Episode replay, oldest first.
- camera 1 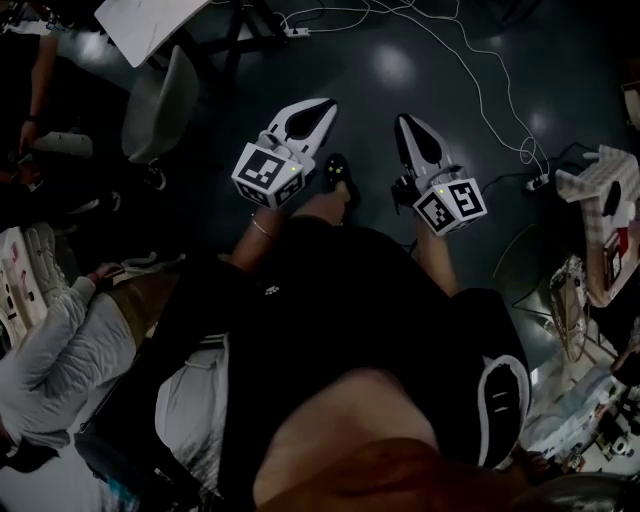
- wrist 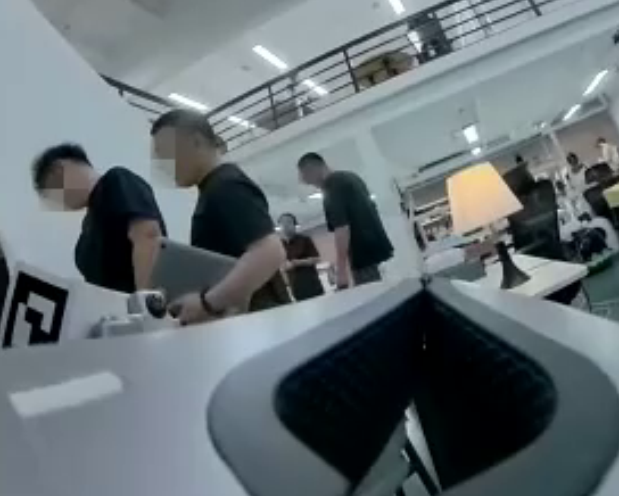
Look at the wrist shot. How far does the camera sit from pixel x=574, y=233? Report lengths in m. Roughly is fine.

around 2.7 m

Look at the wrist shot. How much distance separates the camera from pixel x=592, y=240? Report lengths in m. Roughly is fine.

around 2.5 m

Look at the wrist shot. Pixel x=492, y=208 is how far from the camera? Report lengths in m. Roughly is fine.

around 0.8 m

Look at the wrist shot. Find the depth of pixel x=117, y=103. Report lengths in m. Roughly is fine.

around 2.3 m

